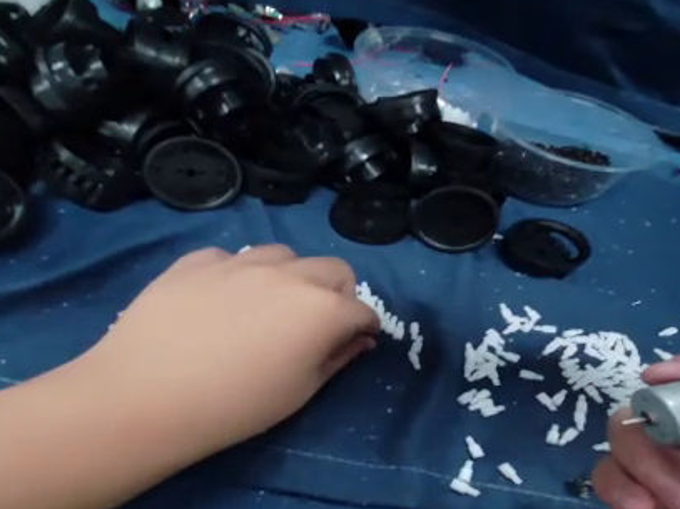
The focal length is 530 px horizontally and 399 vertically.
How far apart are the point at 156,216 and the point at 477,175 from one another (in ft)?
0.769

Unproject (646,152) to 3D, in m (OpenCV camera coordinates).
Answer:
(0.303, -0.132, 0.526)

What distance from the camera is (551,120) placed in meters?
0.563

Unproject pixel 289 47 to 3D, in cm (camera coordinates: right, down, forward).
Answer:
(-4.6, -26.4, 57.1)

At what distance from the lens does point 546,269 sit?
35.7 centimetres

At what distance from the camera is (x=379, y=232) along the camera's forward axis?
365 millimetres

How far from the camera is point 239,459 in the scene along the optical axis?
0.744 feet

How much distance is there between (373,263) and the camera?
0.341m

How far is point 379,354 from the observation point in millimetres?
285

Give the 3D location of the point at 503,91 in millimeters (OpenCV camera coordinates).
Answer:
(177, -226, 593)

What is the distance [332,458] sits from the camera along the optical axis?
9.13 inches

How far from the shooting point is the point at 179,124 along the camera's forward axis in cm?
33.4

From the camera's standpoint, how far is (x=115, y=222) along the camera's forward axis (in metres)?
0.344
